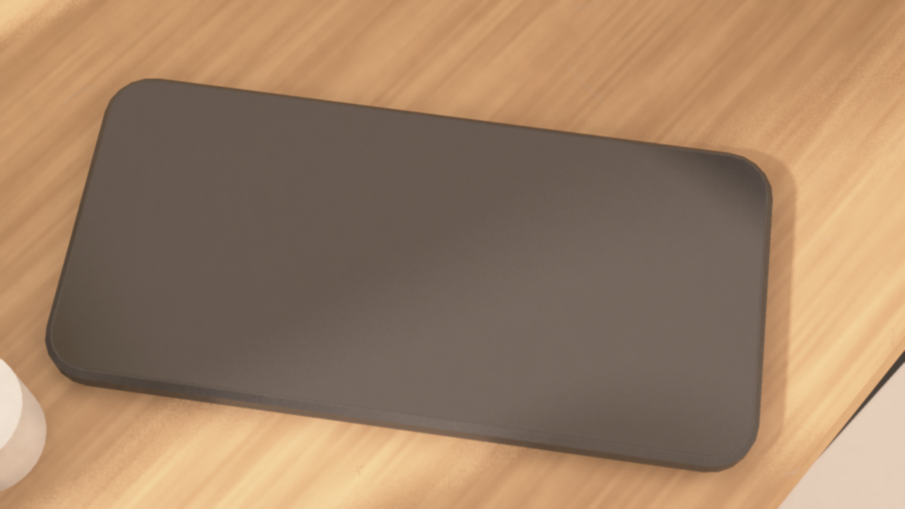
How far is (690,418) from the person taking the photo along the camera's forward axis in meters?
0.319

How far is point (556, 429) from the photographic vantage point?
0.318 metres

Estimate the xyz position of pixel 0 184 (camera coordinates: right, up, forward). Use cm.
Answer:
(-10.9, 1.7, 34.9)

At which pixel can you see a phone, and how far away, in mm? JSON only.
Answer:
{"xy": [421, 274], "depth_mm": 332}

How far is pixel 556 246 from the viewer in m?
0.335

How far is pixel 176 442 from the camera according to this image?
32.4 cm

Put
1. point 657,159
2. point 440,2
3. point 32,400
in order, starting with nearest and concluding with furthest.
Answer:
1. point 32,400
2. point 657,159
3. point 440,2

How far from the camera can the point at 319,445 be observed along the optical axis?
1.063 feet

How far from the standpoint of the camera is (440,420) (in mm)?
318

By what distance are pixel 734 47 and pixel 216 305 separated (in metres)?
0.146

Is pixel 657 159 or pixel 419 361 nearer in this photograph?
pixel 419 361

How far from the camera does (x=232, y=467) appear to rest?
12.67 inches

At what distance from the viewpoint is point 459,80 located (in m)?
0.362

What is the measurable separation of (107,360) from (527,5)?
0.139 metres

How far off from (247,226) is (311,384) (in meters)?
0.042

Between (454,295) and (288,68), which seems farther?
(288,68)

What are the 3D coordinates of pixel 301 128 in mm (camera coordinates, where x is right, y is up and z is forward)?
(-36, 30, 347)

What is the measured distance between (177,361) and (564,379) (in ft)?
0.283
